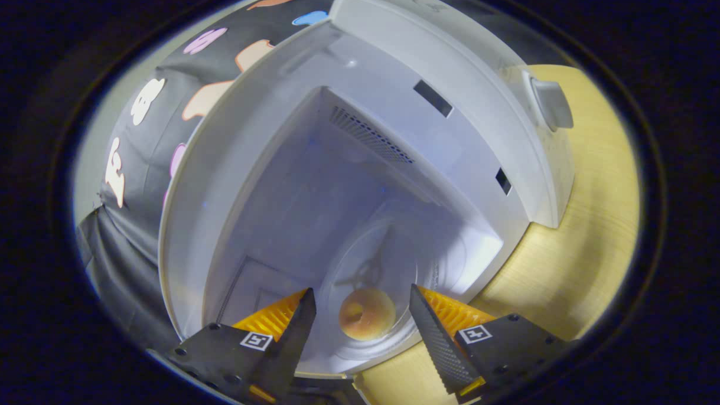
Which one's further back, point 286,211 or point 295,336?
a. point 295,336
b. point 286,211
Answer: b. point 286,211
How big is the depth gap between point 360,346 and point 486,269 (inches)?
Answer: 0.9 in
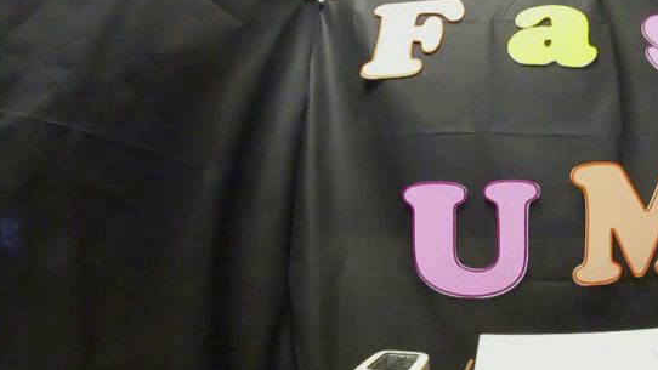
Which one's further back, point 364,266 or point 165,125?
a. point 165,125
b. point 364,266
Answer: b. point 364,266
